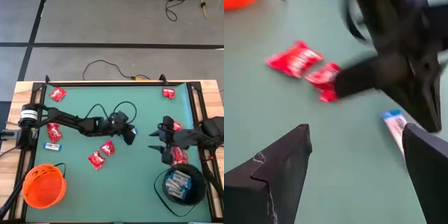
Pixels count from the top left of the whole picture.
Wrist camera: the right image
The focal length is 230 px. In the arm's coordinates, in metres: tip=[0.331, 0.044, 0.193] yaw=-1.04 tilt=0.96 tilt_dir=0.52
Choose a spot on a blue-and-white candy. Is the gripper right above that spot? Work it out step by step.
Blue-and-white candy: pixel (396, 126)
Where the gripper would land: (345, 207)
Offset right in the image ≈ 0.078 m
Offset up in the image ≈ 0.109 m
Image right, in the arm's axes = (cos(yaw), sin(yaw)) = (cos(-1.04), sin(-1.04)) = (0.506, -0.862)
Image up, in the arm's axes = (-sin(yaw), cos(yaw)) = (0.862, 0.506)
Move = offset right × image right + offset up × image up = 0.078 × (0.506, -0.862) + 0.109 × (0.862, 0.506) = (0.133, -0.012) m
Goal = tip + move = (0.331, 0.044) + (0.133, -0.012) = (0.464, 0.032) m
Distance to move = √(0.133² + (-0.012)²) = 0.134 m
Lined up (within 0.02 m)? 0.134 ≥ 0.02, so no
